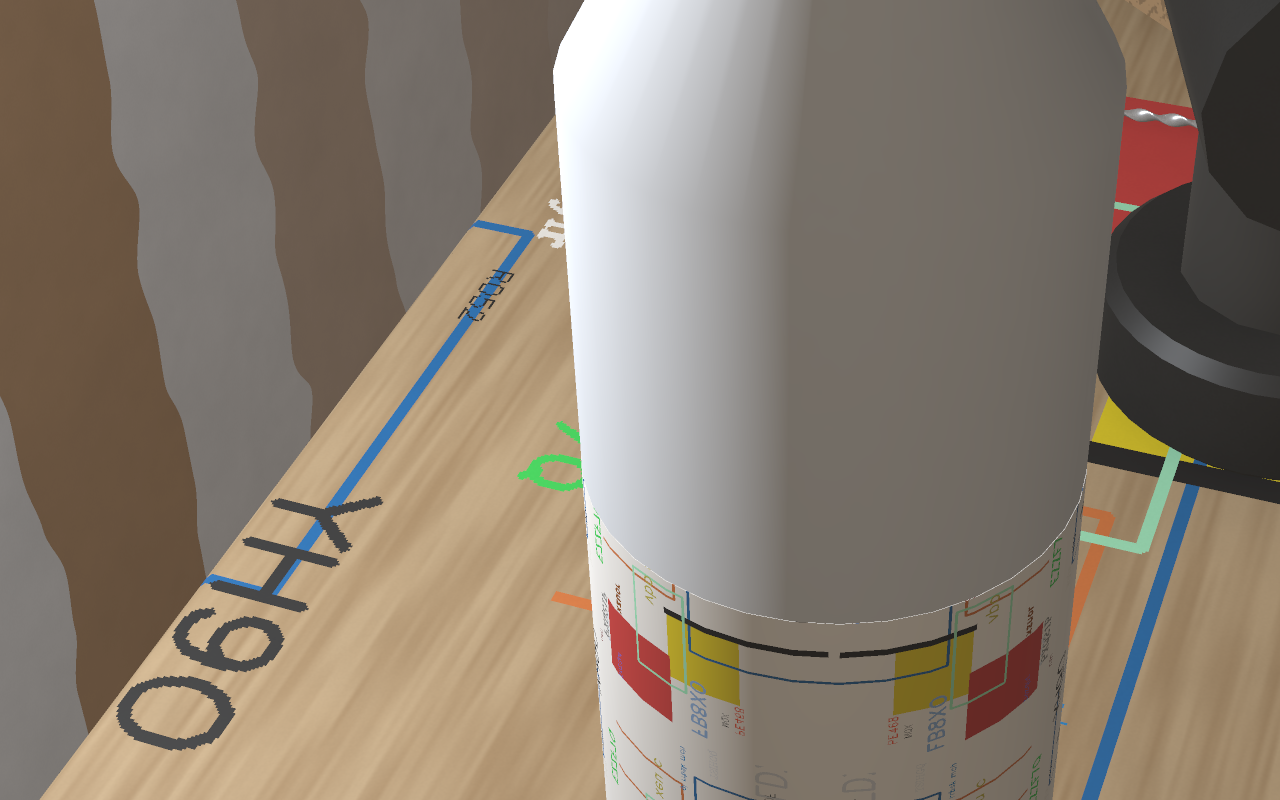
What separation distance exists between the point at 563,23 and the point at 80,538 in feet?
1.87

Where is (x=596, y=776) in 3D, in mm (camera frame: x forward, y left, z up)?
(568, 10, -89)

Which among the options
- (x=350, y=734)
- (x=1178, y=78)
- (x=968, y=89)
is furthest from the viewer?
(x=1178, y=78)

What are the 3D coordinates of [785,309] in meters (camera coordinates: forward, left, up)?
(0.347, -0.021, 0.013)

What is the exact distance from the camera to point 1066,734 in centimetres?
57.2

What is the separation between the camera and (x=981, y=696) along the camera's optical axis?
407 millimetres

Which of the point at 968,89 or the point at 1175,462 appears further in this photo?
the point at 1175,462

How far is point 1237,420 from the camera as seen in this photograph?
0.62m

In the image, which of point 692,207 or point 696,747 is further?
point 696,747

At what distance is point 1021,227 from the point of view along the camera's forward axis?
345 millimetres

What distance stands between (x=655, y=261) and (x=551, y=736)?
0.813 feet

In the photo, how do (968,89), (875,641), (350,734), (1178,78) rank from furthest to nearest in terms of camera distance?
(1178,78)
(350,734)
(875,641)
(968,89)

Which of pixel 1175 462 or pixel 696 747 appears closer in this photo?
pixel 696 747

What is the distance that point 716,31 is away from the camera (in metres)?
0.34

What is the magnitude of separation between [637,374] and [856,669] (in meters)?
0.06

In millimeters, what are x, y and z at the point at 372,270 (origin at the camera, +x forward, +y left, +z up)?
(1360, 151, 73)

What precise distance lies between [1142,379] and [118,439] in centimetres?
62.5

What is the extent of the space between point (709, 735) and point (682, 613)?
0.090ft

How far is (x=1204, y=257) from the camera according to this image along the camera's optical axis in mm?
633

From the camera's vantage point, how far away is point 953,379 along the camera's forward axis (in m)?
0.36

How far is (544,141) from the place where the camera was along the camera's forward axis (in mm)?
775

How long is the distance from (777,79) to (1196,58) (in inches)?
10.81

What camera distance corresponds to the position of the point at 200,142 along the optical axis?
114.9 cm
